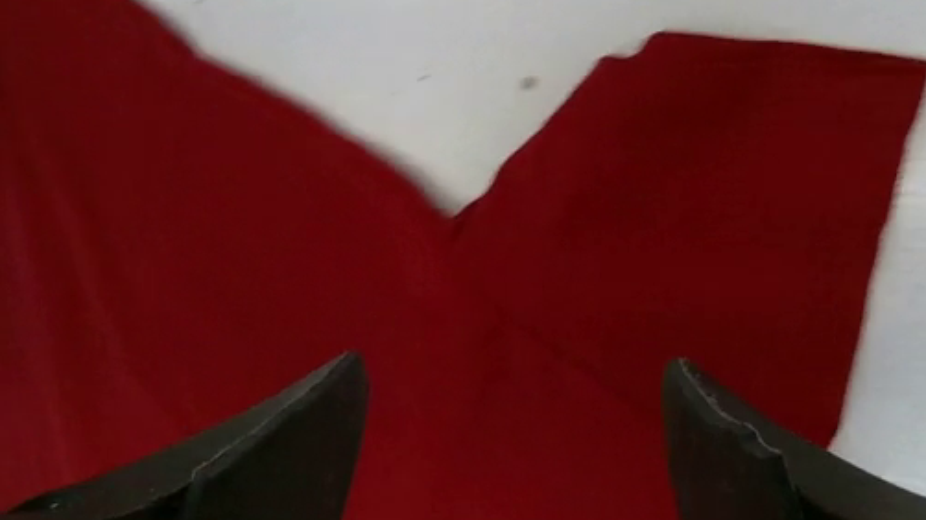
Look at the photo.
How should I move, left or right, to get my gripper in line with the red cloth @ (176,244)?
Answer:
Left
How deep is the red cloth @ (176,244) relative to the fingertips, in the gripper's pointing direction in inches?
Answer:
Roughly 7.8 in
